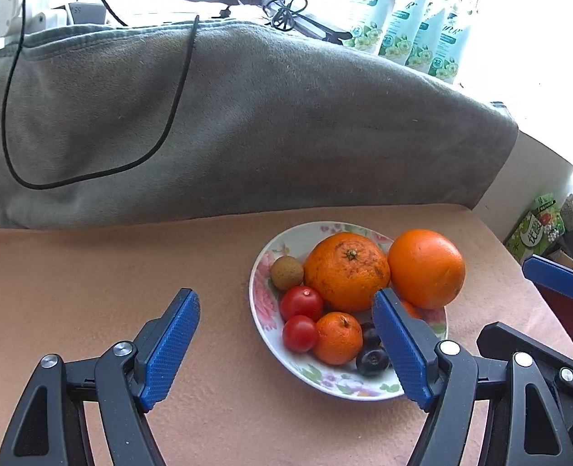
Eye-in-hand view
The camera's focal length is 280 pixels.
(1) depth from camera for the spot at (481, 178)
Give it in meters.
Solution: around 0.376 m
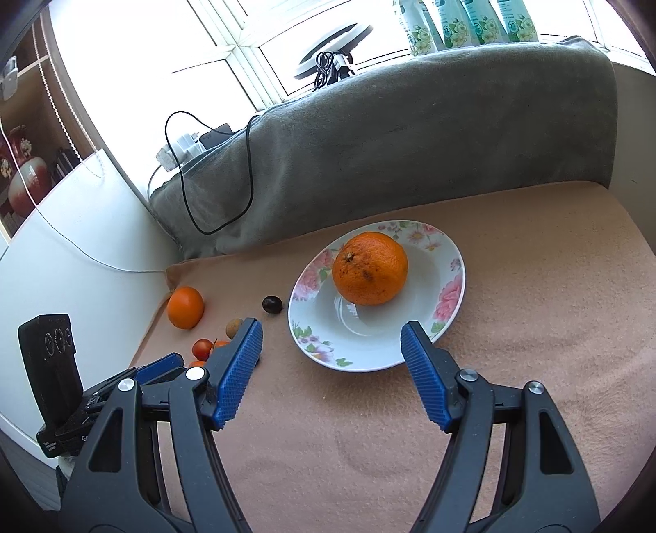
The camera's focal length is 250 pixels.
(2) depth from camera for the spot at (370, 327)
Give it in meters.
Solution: around 0.233 m
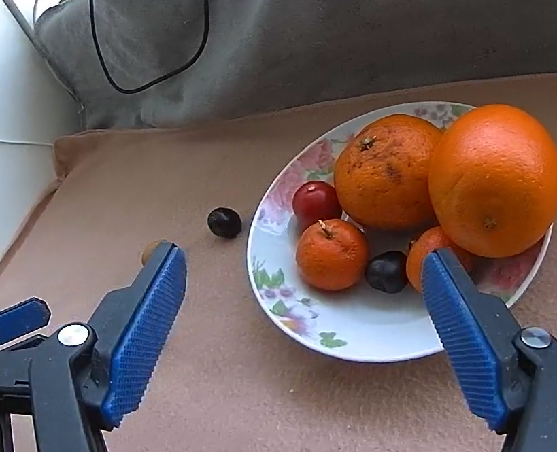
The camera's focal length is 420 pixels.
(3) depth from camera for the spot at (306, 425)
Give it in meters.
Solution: around 0.202 m
